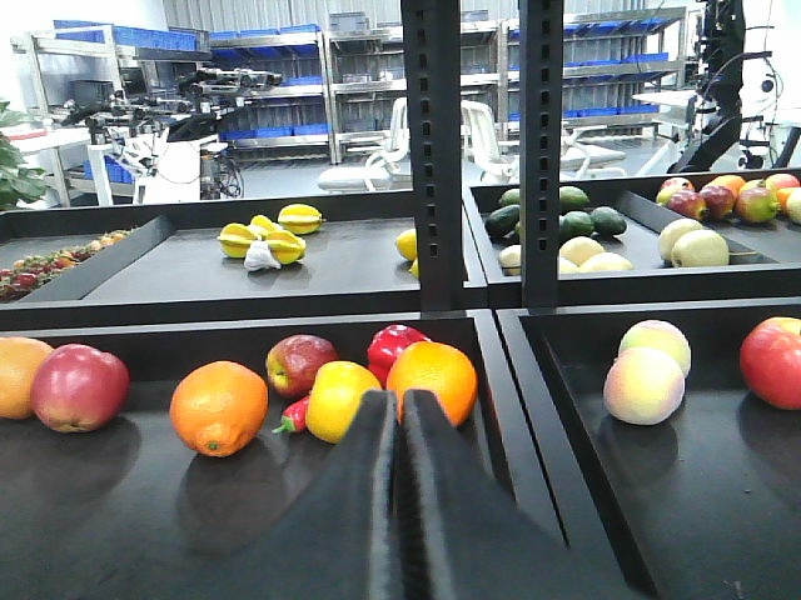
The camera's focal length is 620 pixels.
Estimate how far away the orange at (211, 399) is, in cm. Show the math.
Actual size ≈ 9.0 cm
Endpoints: (187, 375), (252, 439)
Size in pixels = √((252 − 187)² + (439 − 375)²) = 91 px
Distance = focal length × actual size / size in pixels = 620 × 9.0 / 91 = 61.3 cm
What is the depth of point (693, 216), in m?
1.26
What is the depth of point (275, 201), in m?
1.49
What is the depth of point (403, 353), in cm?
63.3
